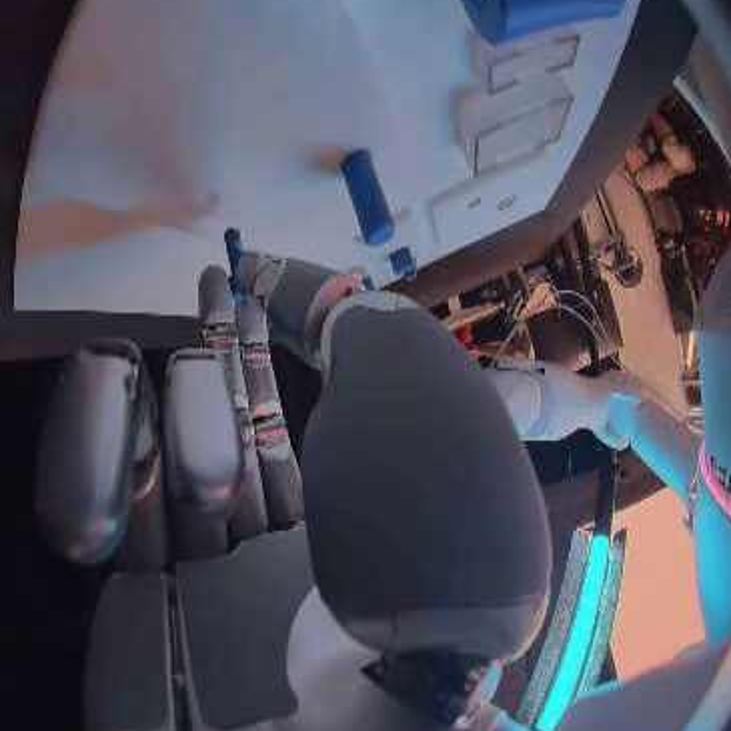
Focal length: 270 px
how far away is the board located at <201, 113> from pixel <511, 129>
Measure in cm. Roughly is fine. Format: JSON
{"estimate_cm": 17}

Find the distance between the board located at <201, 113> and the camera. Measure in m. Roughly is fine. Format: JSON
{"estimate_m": 0.07}

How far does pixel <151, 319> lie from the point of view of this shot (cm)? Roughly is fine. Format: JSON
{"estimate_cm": 20}

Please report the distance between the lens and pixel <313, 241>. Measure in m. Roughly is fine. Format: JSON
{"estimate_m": 0.21}

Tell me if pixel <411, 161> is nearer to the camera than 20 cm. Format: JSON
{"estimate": true}

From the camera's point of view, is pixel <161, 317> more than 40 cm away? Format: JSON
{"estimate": false}

